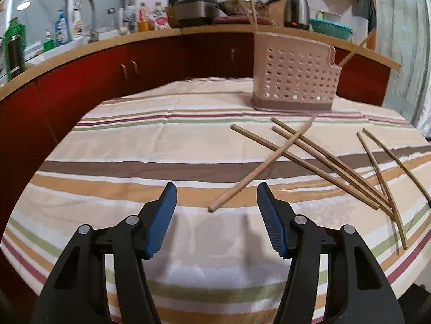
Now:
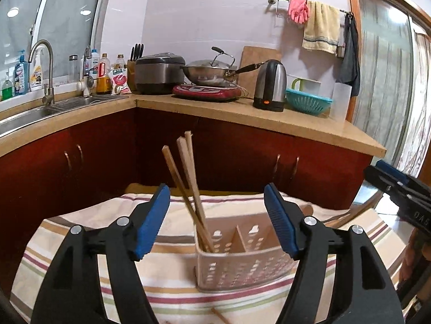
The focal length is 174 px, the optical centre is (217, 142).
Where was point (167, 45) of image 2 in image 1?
out of view
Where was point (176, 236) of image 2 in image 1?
[233, 91]
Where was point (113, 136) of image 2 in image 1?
[163, 56]
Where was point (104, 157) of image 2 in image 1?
[154, 73]
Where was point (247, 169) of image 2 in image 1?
hidden
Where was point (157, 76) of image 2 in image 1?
[196, 12]
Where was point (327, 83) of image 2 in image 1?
[348, 19]
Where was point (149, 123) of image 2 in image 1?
[194, 46]
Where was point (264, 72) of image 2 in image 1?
[290, 1]
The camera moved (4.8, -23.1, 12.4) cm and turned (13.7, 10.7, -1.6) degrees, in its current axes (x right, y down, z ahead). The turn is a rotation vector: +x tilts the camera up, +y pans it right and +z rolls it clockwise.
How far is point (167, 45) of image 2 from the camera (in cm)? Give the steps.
Same point in image 1: out of view, so can't triangulate
Estimated depth ≈ 122.9 cm
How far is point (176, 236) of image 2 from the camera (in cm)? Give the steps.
Same point in image 1: (233, 91)
Lens distortion: too large to triangulate
Estimated depth ≈ 33.5 cm
